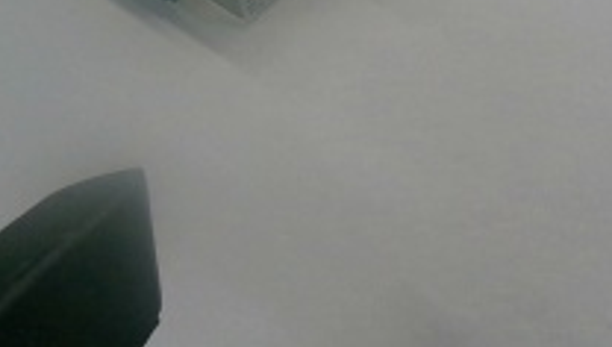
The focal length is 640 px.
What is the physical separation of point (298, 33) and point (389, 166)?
0.057 meters

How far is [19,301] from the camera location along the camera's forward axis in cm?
6.6

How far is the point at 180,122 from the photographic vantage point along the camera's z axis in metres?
0.201

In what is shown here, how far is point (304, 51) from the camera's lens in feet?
0.680

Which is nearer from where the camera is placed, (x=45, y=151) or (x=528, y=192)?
(x=528, y=192)

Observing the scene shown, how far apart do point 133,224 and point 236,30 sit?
0.453ft

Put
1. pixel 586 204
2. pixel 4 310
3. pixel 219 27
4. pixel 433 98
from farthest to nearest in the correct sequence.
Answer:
1. pixel 219 27
2. pixel 433 98
3. pixel 586 204
4. pixel 4 310

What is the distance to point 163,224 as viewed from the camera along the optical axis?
0.187m

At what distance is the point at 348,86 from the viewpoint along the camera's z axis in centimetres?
19.9

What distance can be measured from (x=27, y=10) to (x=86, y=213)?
0.173m

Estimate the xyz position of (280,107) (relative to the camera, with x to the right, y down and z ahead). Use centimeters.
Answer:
(-0.7, -2.0, 19.9)

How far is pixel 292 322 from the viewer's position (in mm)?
170

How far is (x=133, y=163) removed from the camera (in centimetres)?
19.7

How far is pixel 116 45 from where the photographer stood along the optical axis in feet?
0.714

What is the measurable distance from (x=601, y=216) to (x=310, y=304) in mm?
84

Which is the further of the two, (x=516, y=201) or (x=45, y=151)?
(x=45, y=151)

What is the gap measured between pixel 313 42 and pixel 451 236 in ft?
0.259

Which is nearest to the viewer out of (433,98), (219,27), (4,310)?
(4,310)

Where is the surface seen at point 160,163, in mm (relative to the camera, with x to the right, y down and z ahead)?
(-42, -3, 196)

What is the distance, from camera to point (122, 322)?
84 mm

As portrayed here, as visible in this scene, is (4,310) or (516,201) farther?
(516,201)

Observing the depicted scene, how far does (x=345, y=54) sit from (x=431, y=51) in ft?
0.090

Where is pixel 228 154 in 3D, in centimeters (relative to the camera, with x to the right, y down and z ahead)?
(-2.2, -0.6, 19.4)
